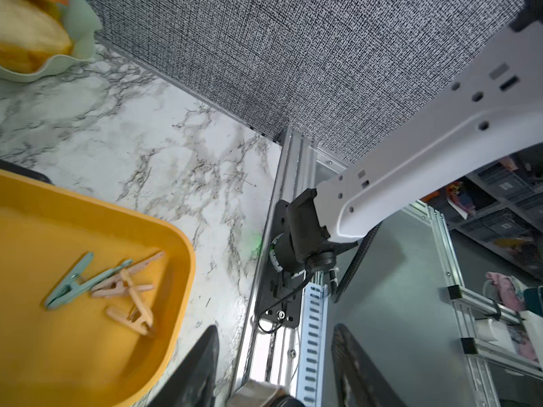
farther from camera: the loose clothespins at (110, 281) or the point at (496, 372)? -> The point at (496, 372)
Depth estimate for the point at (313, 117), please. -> About 527 millimeters
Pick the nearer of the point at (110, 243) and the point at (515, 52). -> The point at (515, 52)
